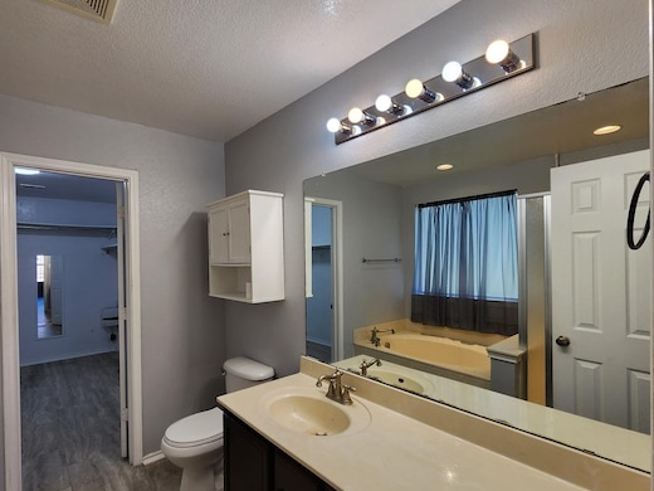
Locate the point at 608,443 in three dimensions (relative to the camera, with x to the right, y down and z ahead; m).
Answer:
(0.82, 0.58, 1.05)

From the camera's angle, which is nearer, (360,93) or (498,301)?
(498,301)

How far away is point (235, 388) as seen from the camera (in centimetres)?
236

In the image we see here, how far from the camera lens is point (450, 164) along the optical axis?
4.85ft

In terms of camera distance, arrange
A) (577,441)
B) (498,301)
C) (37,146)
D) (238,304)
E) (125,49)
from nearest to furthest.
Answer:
(577,441), (498,301), (125,49), (37,146), (238,304)

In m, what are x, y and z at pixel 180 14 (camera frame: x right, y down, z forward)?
(-0.60, -0.93, 1.42)

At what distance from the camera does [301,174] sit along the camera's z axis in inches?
84.6

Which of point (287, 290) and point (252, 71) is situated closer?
point (252, 71)

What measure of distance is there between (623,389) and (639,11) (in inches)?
42.6

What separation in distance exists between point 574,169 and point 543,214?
159 mm

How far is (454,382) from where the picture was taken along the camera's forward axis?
4.56 ft

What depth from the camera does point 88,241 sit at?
506cm

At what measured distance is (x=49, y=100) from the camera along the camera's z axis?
198 centimetres

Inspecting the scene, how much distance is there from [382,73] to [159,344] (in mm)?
2225

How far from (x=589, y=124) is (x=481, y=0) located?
63 cm

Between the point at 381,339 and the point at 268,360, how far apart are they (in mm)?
991

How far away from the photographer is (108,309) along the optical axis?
5139 millimetres

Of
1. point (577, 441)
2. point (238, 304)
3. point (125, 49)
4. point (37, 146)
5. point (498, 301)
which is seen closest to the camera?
point (577, 441)

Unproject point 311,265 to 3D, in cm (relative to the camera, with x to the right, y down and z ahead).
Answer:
(-10, 12, 207)

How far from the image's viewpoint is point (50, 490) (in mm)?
1935

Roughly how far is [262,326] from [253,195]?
93 centimetres

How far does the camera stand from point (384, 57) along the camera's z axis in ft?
5.61

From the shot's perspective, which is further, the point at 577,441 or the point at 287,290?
the point at 287,290
